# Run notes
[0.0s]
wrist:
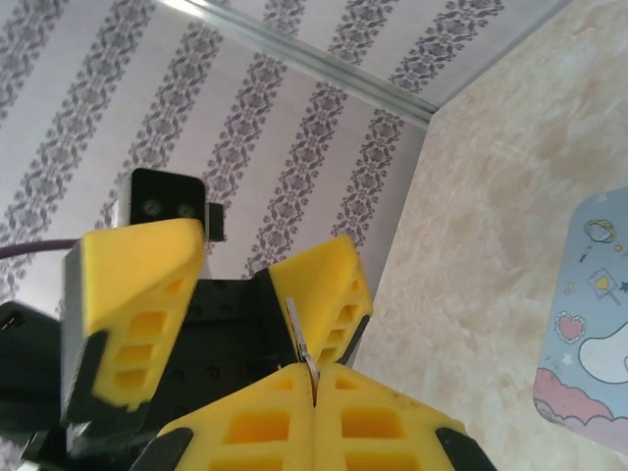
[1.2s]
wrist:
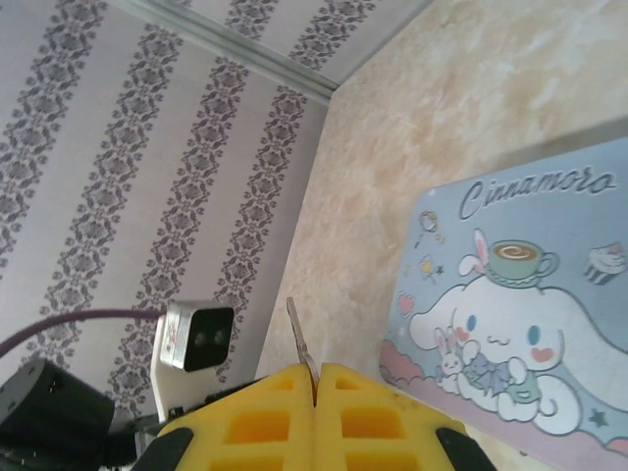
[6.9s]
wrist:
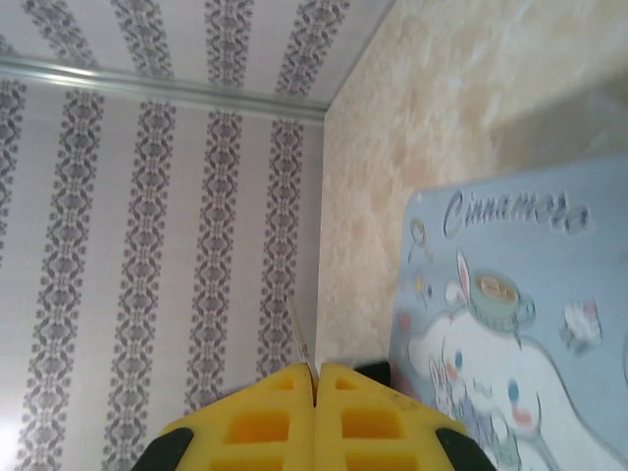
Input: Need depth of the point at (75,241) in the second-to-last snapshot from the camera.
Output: It's about 65.7 centimetres away.
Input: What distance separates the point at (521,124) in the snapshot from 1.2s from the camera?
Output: 30.1 centimetres or so.
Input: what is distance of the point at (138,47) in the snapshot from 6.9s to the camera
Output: The camera is 66.6 centimetres from the point at (138,47) in the snapshot from 6.9s.
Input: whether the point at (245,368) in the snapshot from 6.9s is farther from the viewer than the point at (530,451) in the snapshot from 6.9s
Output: Yes.
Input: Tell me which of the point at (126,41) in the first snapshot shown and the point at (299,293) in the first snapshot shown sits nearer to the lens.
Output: It's the point at (299,293) in the first snapshot shown.
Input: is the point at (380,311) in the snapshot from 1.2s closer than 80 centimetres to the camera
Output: Yes.
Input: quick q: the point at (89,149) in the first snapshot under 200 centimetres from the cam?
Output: Yes.
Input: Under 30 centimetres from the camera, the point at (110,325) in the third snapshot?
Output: No.
